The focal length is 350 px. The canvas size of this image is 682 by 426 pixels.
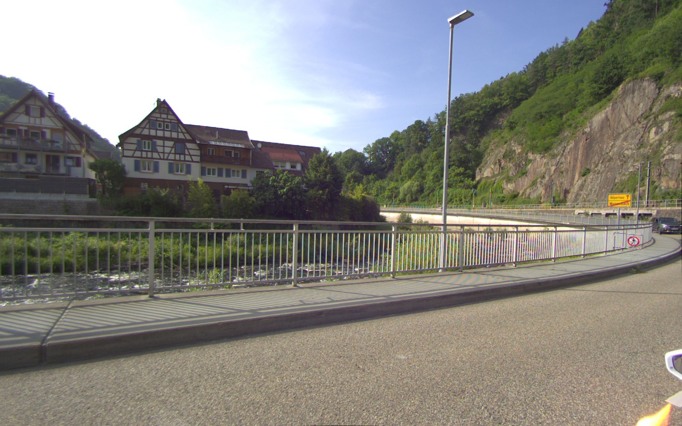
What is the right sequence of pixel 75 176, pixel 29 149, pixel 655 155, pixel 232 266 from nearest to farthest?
pixel 232 266 → pixel 75 176 → pixel 29 149 → pixel 655 155

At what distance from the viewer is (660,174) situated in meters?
60.8

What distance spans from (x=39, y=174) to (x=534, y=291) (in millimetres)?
47205

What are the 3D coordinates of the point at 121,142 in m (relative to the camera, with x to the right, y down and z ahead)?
(-27.22, -8.68, 42.93)

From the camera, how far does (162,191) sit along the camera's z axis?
131 ft

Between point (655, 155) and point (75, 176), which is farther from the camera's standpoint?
point (655, 155)

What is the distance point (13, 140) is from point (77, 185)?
10.7 metres

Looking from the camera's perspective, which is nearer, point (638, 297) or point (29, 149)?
point (638, 297)

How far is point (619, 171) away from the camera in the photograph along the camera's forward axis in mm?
73278

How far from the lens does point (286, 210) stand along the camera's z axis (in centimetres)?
4998

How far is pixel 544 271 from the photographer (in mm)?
9350

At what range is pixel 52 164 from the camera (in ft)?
148

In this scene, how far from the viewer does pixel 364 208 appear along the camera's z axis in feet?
200

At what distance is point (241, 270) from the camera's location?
20.2ft

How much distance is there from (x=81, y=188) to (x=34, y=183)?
413 cm

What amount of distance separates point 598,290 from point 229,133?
50247 millimetres

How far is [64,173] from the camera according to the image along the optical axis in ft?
124

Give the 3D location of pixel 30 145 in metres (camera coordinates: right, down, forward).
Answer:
(-37.01, -7.97, 41.24)

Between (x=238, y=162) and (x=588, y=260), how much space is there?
46.2 m

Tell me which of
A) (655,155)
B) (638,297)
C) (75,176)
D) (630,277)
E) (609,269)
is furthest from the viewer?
(655,155)

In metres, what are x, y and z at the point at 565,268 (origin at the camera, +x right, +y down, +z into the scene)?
(6.31, 1.44, 9.93)

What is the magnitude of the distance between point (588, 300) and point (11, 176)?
49292 millimetres

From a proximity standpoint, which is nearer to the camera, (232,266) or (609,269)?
(232,266)
